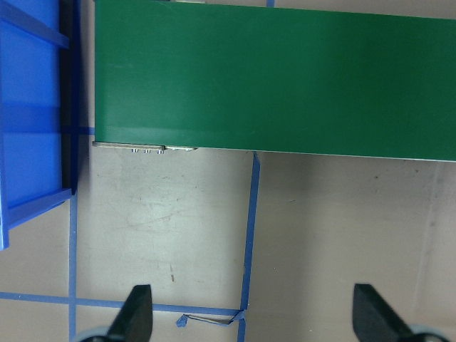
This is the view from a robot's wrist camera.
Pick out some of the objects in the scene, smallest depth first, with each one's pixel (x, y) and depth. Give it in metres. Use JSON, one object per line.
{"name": "blue tray", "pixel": [30, 40], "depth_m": 0.344}
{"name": "green rectangular box", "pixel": [167, 73], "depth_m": 0.352}

